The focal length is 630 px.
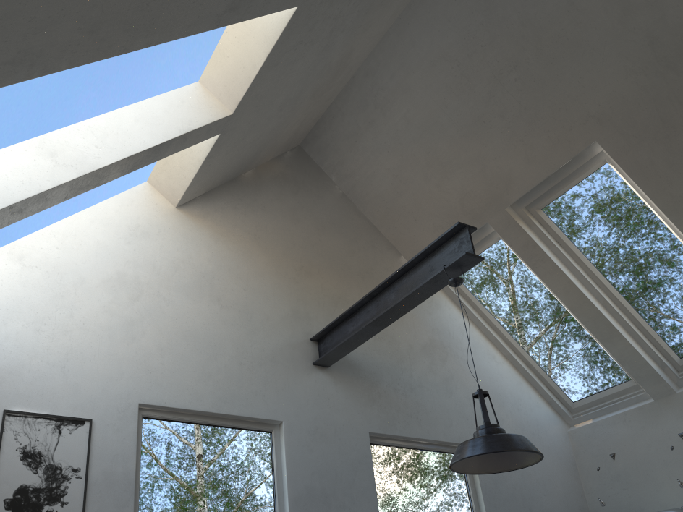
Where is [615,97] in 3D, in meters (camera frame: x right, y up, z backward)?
(1.70, 0.97, -4.28)

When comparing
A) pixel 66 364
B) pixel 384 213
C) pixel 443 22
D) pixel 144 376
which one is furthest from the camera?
pixel 384 213

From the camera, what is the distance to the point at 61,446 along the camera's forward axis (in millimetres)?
3213

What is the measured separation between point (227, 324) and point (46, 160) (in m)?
1.71

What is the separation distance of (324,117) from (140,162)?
229cm

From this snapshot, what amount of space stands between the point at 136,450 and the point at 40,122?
908 cm

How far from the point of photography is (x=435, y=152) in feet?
16.6

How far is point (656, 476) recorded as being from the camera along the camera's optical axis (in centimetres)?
494

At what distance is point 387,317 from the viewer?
395 centimetres

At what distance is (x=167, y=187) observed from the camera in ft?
14.6

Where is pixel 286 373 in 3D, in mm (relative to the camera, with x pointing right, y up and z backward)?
(-383, -812, -4314)

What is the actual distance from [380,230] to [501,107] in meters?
1.49

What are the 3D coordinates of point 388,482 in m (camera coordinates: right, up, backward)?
(0.32, -1.60, -4.41)

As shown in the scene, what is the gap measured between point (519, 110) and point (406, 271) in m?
1.52

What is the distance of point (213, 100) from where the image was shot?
3.81 meters

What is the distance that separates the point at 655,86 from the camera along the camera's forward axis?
415cm

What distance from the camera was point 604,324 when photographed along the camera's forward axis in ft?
16.5

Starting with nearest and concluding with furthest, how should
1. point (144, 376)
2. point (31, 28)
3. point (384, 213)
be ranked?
1. point (31, 28)
2. point (144, 376)
3. point (384, 213)

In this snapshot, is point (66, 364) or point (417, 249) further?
point (417, 249)

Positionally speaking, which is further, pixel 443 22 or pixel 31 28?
pixel 443 22

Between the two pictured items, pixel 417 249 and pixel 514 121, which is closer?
pixel 514 121

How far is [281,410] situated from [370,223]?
6.85 feet

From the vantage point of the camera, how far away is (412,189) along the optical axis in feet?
17.4
